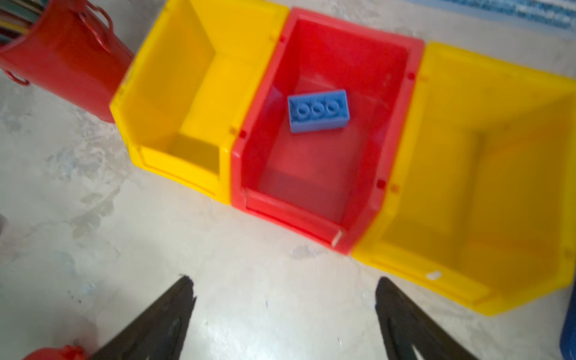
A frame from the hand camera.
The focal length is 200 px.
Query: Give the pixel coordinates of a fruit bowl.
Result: I'd need a view that shows the fruit bowl, and this one doesn't.
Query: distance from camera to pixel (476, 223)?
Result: Measured from the camera, pixel (476, 223) is 0.195 m away.
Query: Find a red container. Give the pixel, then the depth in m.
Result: (314, 174), 0.225 m
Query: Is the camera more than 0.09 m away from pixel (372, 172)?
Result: Yes.
